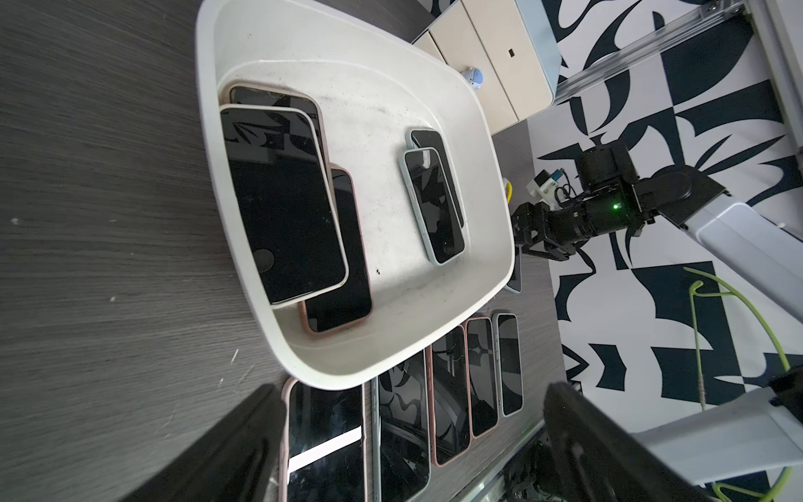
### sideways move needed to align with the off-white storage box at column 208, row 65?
4.6in left

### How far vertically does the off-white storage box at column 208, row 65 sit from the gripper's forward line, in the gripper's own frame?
4.0in up

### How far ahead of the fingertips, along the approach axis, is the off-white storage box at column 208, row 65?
~5.0in

